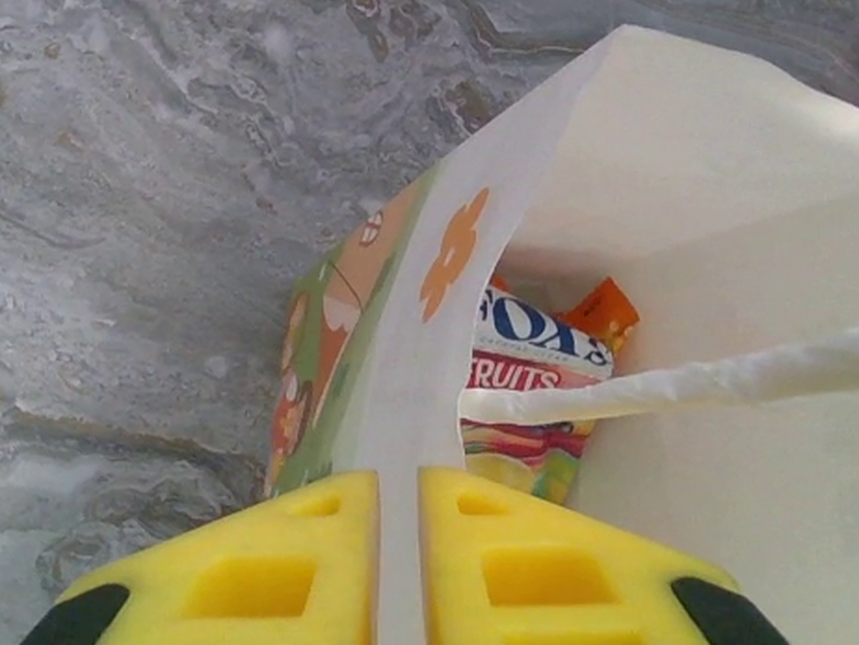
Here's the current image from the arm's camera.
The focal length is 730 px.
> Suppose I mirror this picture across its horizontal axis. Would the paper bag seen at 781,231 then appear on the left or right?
right
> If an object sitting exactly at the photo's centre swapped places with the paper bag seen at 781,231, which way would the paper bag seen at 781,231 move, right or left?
left
